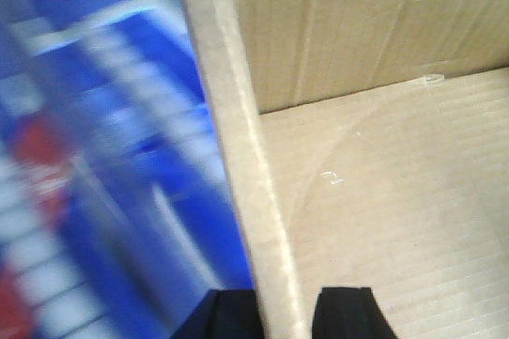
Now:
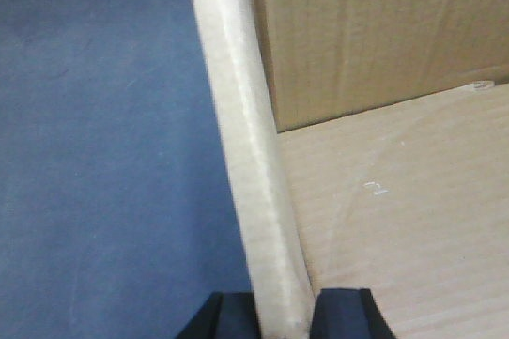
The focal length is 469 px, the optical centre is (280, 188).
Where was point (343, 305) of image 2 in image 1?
on the gripper
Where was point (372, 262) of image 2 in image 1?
[329, 252]
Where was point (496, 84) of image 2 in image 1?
[446, 78]
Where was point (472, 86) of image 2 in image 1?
[424, 79]
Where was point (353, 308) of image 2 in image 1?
on the gripper
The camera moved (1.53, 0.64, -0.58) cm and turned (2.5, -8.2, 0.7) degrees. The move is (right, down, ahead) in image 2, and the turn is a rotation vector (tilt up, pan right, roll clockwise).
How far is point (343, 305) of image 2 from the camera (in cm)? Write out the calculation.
Same point in image 1: it moves with the camera, so can't triangulate
Estimated depth ~ 9.7 cm
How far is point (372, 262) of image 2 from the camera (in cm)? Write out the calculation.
Same point in image 1: (329, 252)
Lens distortion: small
Without the rotation = (329, 252) rotated by (-2.5, 8.2, -0.7) degrees = (400, 274)
Disparity in x = 400 - 372 = 28 px
Pixels from centre = 400 - 280 = 120 px
Depth = (focal length * move right - pixels from centre * move ahead) / disparity = (469 * 1.53 - 120 * (-0.58)) / 28 = (717.57 - (-69.6)) / 28 = 787.17 / 28 = 28.1 cm
